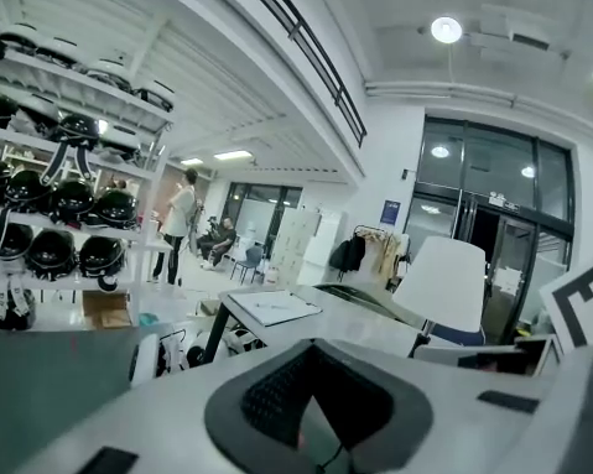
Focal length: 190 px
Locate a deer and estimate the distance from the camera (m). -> I can't find the deer in this picture.
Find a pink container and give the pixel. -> I can't find the pink container in this picture.
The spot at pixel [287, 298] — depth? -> 0.78m
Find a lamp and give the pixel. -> [443, 285]
